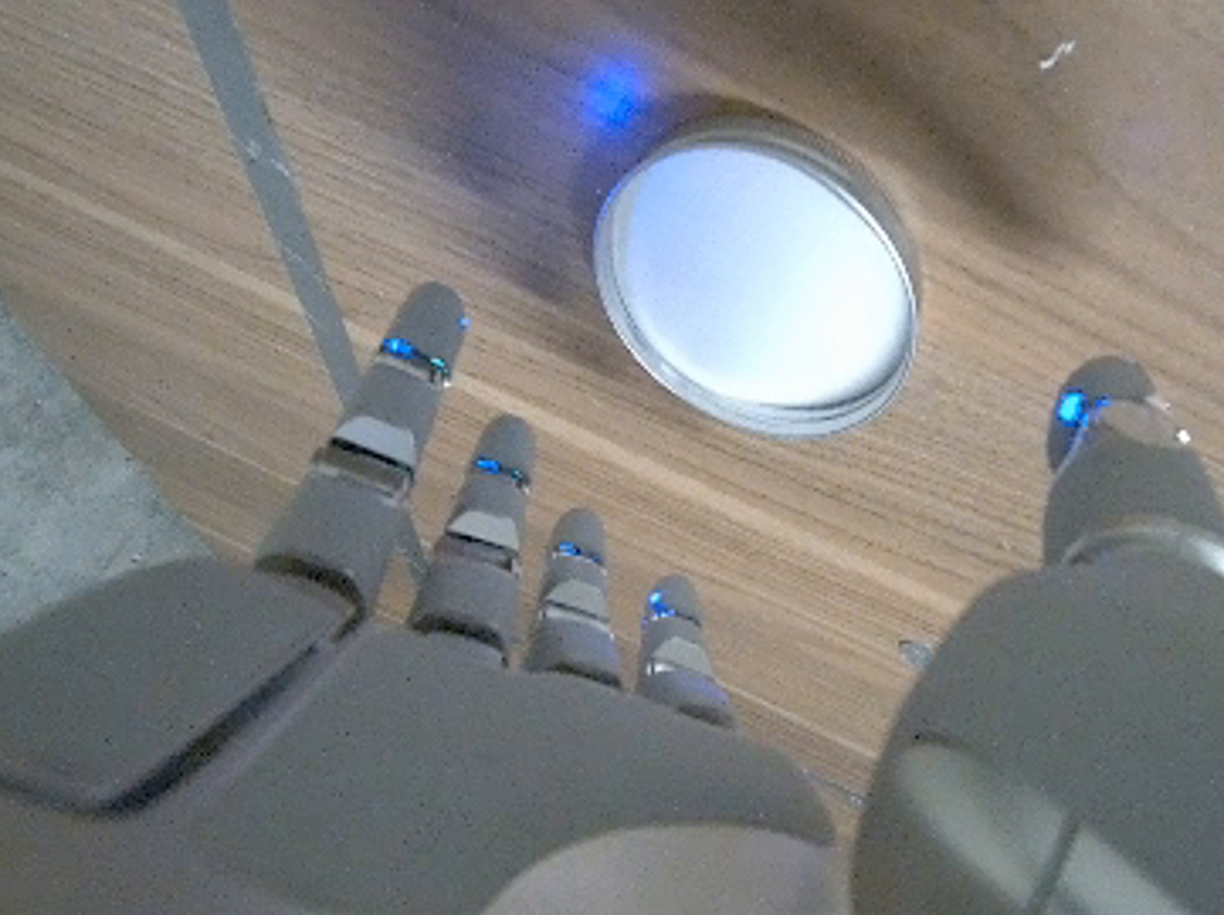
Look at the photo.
required jaw opening for the jar lid (metres):
0.08
the jar lid distance from lens (metres):
0.18
